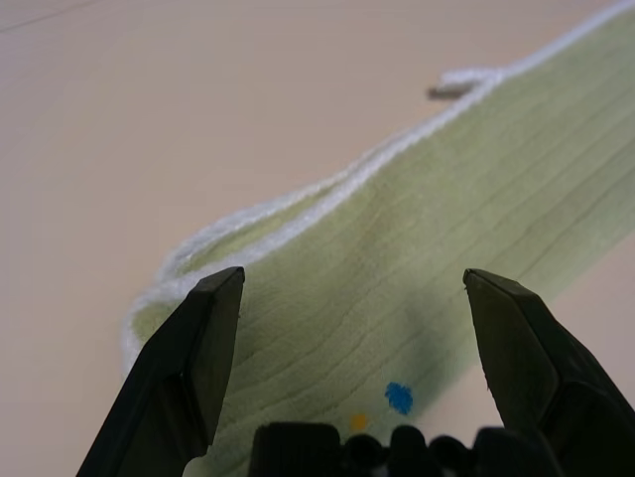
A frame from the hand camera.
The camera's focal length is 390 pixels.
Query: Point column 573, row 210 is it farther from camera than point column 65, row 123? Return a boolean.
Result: False
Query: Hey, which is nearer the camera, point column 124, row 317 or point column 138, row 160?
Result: It's point column 124, row 317.
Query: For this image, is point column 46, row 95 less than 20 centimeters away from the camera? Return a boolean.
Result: False
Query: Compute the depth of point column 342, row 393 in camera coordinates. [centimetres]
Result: It's about 16.9 centimeters away.
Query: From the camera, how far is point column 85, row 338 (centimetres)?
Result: That's 19.0 centimeters.
